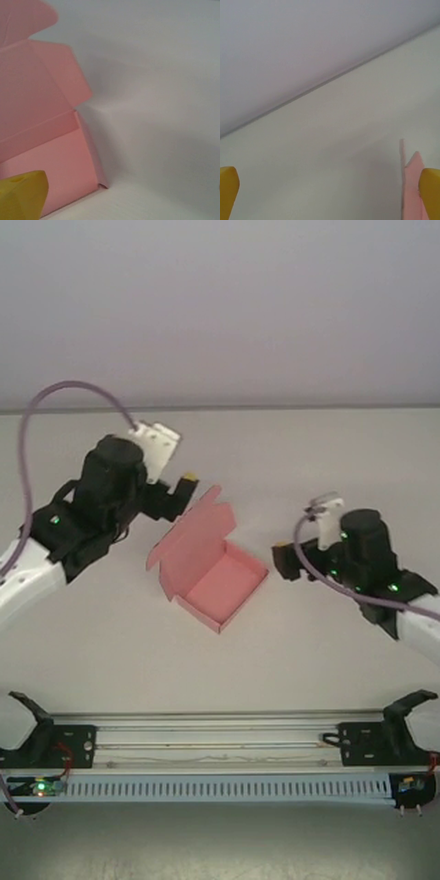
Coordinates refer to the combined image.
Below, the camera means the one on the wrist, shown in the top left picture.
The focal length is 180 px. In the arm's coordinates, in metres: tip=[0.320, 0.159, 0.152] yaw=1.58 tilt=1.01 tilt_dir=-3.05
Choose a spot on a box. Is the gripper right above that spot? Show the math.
Box: pixel (32, 114)
Spot straight below the gripper: (150, 200)
Offset right in the picture ≈ -0.135 m
Offset up in the picture ≈ 0.089 m
Picture right, in the arm's axes = (cos(yaw), sin(yaw)) = (cos(1.58), sin(1.58)) = (-0.009, 1.000)
Picture up, in the arm's axes = (-sin(yaw), cos(yaw)) = (-1.000, -0.009)
Move = offset right * picture right + offset up * picture up = -0.135 * (-0.009, 1.000) + 0.089 * (-1.000, -0.009) = (-0.088, -0.136) m
Target = tip + move = (0.320, 0.159) + (-0.088, -0.136) = (0.232, 0.023) m
Distance to move = sqrt((-0.088)^2 + (-0.136)^2) = 0.162 m
Lined up (within 0.02 m)? 0.162 >= 0.02, so no
